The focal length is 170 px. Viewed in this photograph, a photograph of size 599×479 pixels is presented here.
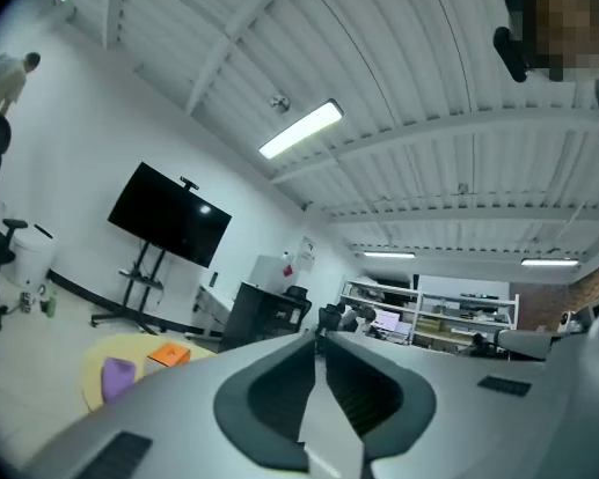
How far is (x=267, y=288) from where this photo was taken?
10.093ft

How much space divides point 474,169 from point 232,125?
4.278 m

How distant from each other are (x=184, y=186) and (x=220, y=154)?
117.3 cm

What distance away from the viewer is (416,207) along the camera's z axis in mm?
3188

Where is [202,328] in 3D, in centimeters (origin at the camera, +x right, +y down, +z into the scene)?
(-186.5, 163.6, 291.3)

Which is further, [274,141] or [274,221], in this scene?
[274,221]

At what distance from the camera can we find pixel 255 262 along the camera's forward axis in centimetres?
375.1

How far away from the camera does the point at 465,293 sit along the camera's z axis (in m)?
4.072

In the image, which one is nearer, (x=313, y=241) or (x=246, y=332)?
(x=246, y=332)

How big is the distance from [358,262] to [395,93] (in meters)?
5.952

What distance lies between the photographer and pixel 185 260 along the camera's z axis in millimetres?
2781

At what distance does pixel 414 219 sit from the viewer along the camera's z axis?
10.717 ft

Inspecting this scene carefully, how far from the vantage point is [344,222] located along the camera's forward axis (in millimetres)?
4733

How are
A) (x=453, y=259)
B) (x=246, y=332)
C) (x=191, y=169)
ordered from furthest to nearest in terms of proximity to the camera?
(x=453, y=259) > (x=191, y=169) > (x=246, y=332)

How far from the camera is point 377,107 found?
1.782 m

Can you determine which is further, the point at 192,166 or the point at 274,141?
the point at 192,166

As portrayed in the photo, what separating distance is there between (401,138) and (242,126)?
2.774m

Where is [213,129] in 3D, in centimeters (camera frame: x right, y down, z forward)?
(-175.3, -218.6, 304.6)

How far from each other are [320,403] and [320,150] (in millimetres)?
3987

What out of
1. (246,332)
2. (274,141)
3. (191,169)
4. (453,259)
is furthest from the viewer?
(453,259)

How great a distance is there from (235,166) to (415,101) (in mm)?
3301

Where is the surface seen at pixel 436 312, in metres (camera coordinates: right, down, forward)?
(3.811, 2.105, 3.796)

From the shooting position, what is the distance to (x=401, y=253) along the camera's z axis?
437.2 centimetres
